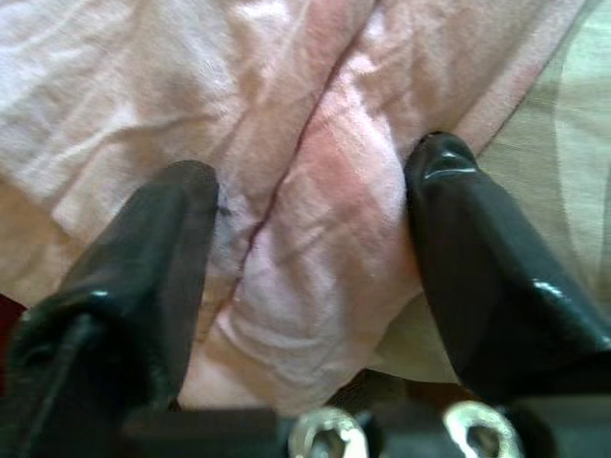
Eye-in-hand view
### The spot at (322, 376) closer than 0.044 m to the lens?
no

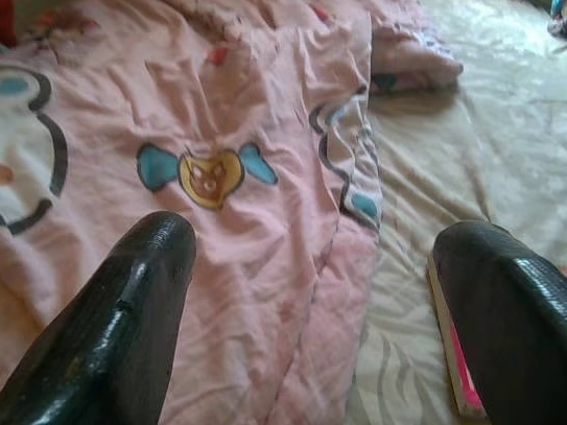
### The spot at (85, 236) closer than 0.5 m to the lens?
yes

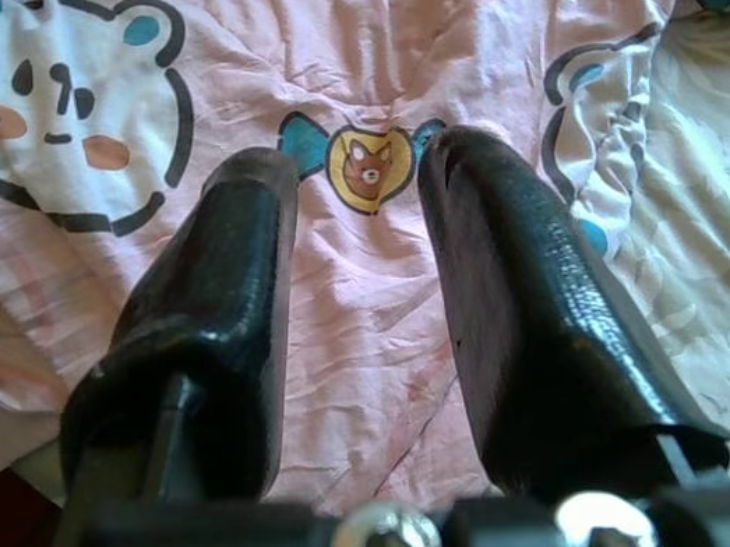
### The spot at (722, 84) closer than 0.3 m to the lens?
no

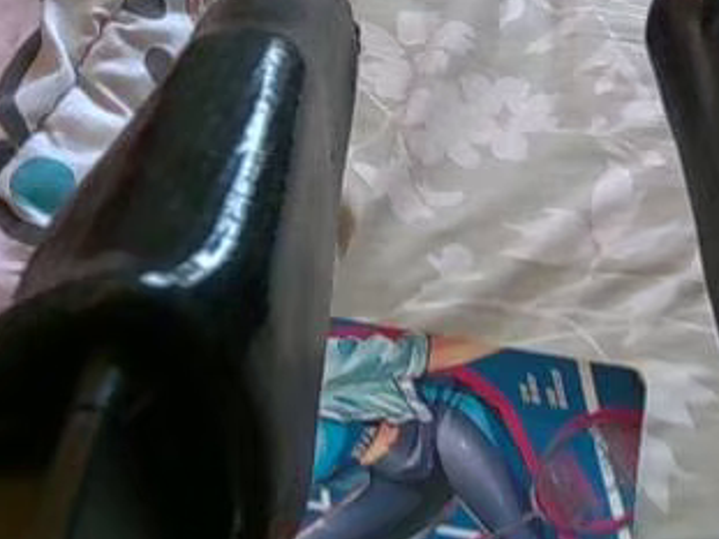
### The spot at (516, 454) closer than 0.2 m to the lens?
no

